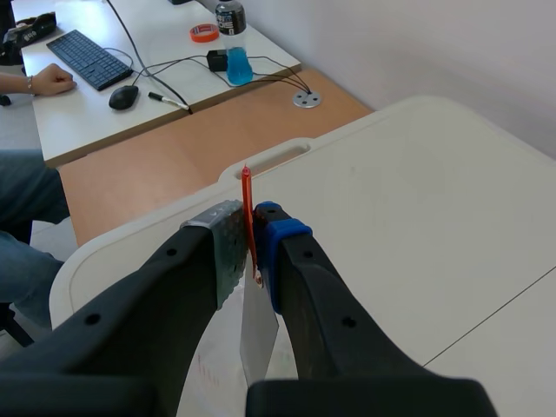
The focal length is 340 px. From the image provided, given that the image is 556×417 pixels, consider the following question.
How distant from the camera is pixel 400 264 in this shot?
1.045ft

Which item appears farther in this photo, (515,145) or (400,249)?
(515,145)

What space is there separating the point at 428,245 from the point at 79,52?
116.9cm

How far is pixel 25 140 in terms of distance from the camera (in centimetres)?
190.5

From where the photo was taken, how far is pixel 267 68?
0.940 m

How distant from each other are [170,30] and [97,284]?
41.66 inches

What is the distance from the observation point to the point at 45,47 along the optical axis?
1102 mm

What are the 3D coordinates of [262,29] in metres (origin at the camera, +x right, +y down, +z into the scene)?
(-0.065, -0.568, 1.086)

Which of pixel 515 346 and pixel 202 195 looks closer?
pixel 515 346

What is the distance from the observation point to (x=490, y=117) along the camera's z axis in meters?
0.572

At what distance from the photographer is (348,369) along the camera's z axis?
0.055 metres

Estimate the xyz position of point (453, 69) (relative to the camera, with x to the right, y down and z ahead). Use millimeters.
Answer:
(297, -241, 588)

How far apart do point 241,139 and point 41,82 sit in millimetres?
590

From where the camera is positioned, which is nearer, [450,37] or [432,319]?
[432,319]

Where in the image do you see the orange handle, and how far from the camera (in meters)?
(248, 209), 0.124 meters

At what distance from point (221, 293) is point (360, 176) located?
0.305m

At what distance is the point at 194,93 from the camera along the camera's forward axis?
0.883 meters

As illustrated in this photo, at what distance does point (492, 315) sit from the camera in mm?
283
